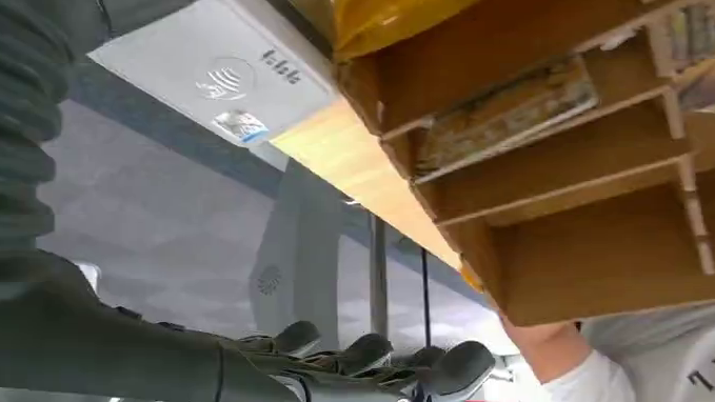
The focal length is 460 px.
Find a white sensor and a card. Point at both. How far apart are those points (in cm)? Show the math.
White sensor: at (215, 69), depth ≈ 21.0 cm
Card: at (504, 100), depth ≈ 16.1 cm
Difference in the image plane ≈ 12.2 cm
Depth difference = 21.0 − 16.1 = 4.9 cm
Straight-line distance = √(difference in the image plane² + depth difference²) = √(12.2² + 4.9²) = 13.1 cm
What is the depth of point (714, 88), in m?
0.175
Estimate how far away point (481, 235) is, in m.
0.243
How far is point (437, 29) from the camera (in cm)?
17.7
